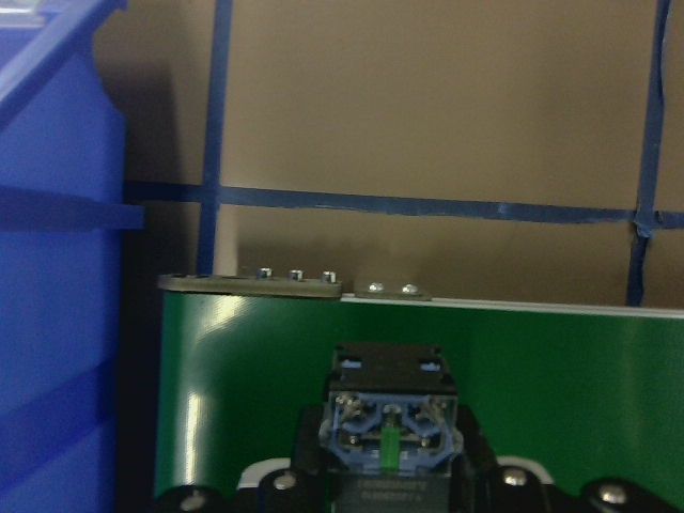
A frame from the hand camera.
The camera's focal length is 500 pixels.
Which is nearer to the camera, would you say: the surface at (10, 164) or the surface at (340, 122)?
The surface at (10, 164) is closest.
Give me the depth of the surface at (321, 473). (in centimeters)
It's about 12.6 cm away.
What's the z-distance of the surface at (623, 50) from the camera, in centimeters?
Somewhere near 25.0 cm.
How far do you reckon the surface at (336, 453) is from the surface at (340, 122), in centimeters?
Roughly 17.0 cm in a straight line.
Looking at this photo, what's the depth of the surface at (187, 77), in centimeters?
25.6 cm or so.
